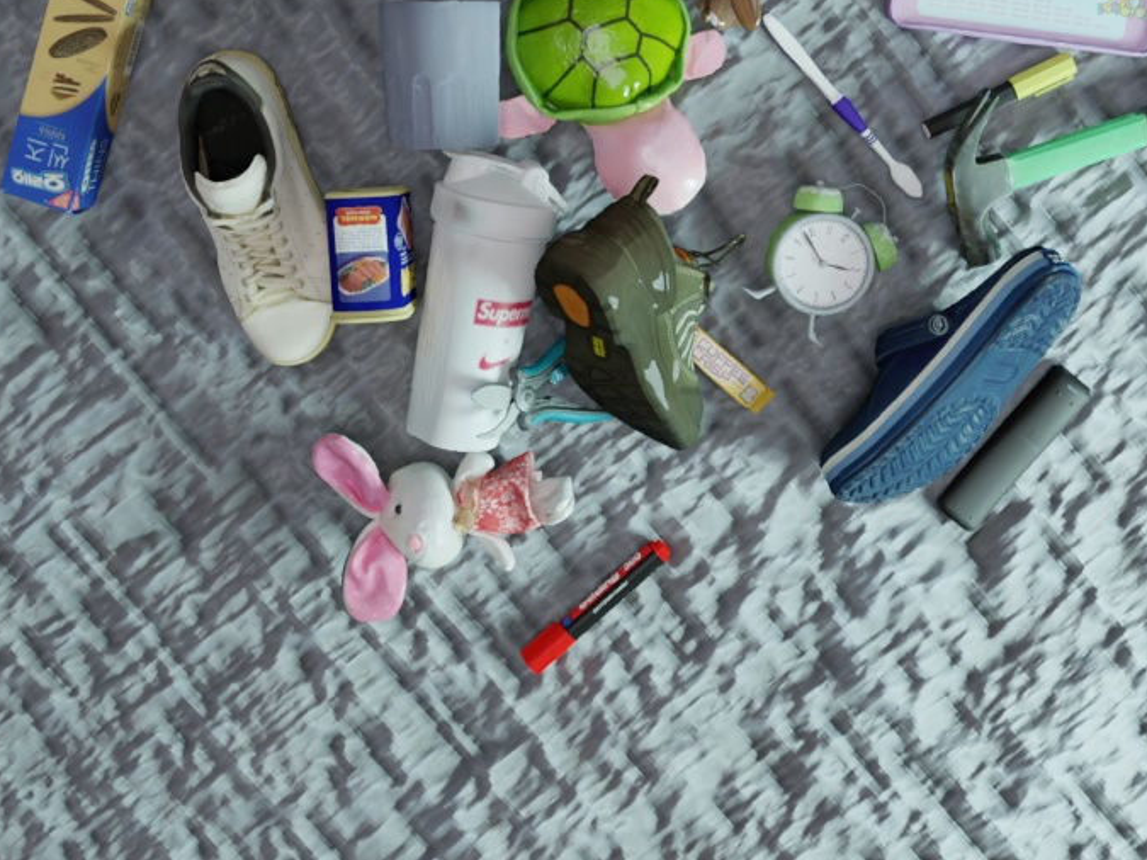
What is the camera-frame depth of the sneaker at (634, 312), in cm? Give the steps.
Edges: (583, 223), (698, 439)
Real span across the view: about 18.2 cm
Apparent span = sqrt((698 - 583)^2 + (439 - 223)^2) = 245 px
Focal length: about 1560 px
Distance = focal length * real span / apparent span = 1560 * 18.2 / 245 = 115.9 cm
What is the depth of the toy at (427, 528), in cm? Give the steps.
Edges: (323, 480), (572, 480)
Real span across the view: about 19.1 cm
Apparent span = 572 - 323 = 249 px
Distance = focal length * real span / apparent span = 1560 * 19.1 / 249 = 119.7 cm
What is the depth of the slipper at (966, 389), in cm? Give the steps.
Edges: (1040, 246), (846, 502)
Real span across the view: about 24.8 cm
Apparent span = sqrt((1040 - 846)^2 + (502 - 246)^2) = 321 px
Distance = focal length * real span / apparent span = 1560 * 24.8 / 321 = 120.5 cm
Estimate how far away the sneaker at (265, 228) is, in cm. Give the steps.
Edges: (204, 58), (313, 359)
Real span across the view: about 23.6 cm
Apparent span = sqrt((313 - 204)^2 + (359 - 58)^2) = 320 px
Distance = focal length * real span / apparent span = 1560 * 23.6 / 320 = 115.0 cm
